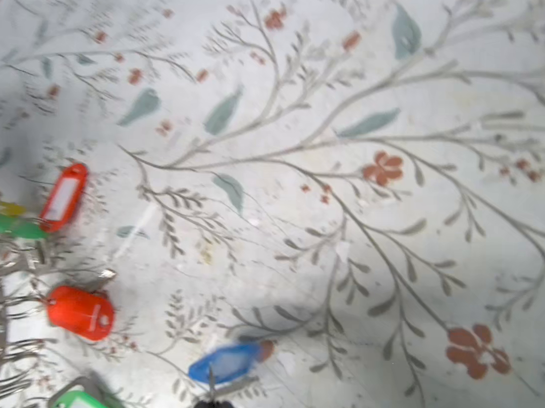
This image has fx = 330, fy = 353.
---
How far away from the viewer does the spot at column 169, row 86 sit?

The spot at column 169, row 86 appears at a camera distance of 8.3 in.

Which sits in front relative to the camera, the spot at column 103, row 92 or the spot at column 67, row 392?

Checking the spot at column 103, row 92 against the spot at column 67, row 392, the one with less depth is the spot at column 67, row 392.

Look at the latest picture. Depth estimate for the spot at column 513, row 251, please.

Measured from the camera, the spot at column 513, row 251 is 5.6 in away.

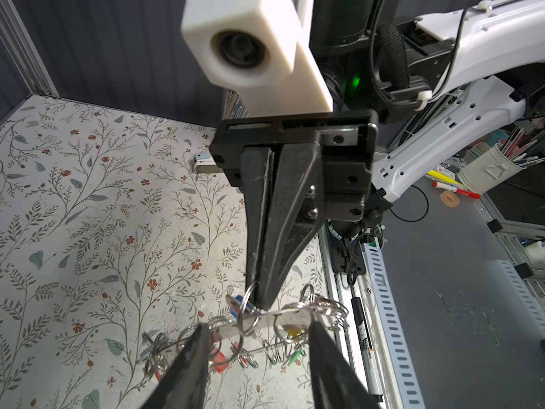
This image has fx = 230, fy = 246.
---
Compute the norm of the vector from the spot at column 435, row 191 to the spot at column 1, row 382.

The direct distance between the spot at column 435, row 191 and the spot at column 1, row 382 works out to 37.6 in.

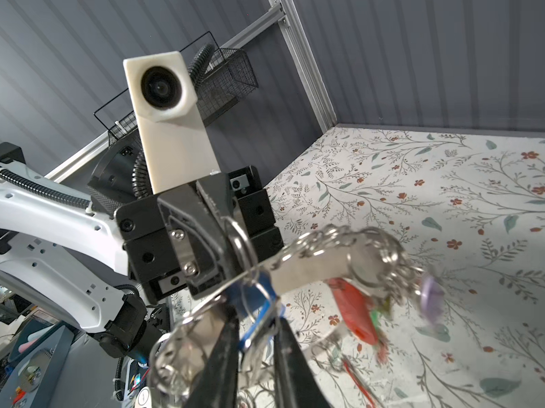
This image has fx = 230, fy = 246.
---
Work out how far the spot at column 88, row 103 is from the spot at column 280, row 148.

The 3D distance between the spot at column 88, row 103 and the spot at column 280, row 148 comes to 22.2 in.

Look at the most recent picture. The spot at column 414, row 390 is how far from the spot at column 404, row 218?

Straight-line distance, the spot at column 404, row 218 to the spot at column 414, row 390: 9.4 in.

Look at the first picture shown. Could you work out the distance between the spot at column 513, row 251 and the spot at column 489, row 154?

The spot at column 513, row 251 and the spot at column 489, row 154 are 1.5 in apart.

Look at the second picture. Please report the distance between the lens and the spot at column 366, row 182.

The estimated depth of the spot at column 366, row 182 from the camera is 5.8 in.

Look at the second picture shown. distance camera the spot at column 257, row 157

Relative to the camera, the spot at column 257, row 157 sits at a depth of 5.3 in.

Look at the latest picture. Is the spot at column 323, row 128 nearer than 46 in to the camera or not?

yes

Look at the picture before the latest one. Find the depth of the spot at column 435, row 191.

Seen from the camera, the spot at column 435, row 191 lies at a depth of 27.7 in.

